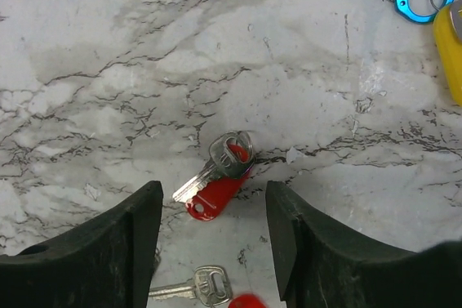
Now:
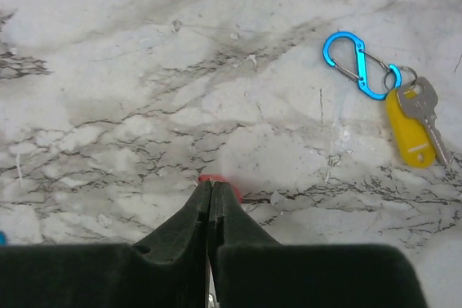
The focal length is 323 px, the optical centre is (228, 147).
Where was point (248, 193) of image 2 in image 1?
[259, 151]
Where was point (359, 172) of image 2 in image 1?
[395, 119]
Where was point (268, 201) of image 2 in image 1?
[284, 159]
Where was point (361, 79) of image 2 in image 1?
out of view
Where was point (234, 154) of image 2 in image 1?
[239, 104]
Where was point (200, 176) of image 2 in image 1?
[200, 135]
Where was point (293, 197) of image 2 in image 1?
[313, 153]
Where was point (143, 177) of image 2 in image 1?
[132, 140]
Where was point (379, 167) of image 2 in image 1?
[420, 111]
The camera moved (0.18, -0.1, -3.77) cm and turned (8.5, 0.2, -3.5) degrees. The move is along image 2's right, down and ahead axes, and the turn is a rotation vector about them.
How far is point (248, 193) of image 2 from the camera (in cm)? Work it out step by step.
Same point in image 1: (259, 151)
Lens distortion: small
Without the rotation = (259, 151) rotated by (-8.5, -0.2, 3.5) degrees = (256, 201)
Parallax in x = 256 - 248 = 8 px, too small to triangulate
Estimated depth ~ 20.8 cm
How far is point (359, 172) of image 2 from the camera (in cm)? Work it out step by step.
Same point in image 1: (395, 119)
Lens distortion: small
Without the rotation = (395, 119) rotated by (-8.5, -0.2, 3.5) degrees = (394, 177)
Parallax in x = 394 - 359 = 35 px
Pixels from centre = 394 - 228 = 166 px
Depth = (focal length * move right - pixels from centre * move ahead) / parallax = (323 * 0.18 - 166 * (-3.77)) / 35 = (58.14 - (-625.82)) / 35 = 683.96 / 35 = 19.5 cm
